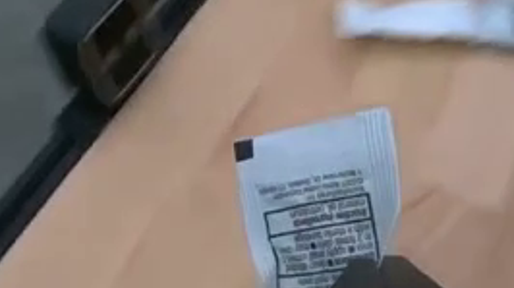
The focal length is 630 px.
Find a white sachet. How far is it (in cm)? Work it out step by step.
Position in the image: (321, 221)
Endpoints: (250, 247), (395, 222)
Span in the image = √((395 - 250)² + (247 - 222)²) = 147 px
Physical span ≈ 2.5 cm
Distance from the camera = focal length · physical span / span in the image = 630 · 2.5 / 147 = 10.7 cm
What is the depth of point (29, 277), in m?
0.274
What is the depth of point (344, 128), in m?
0.110
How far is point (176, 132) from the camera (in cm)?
31.3
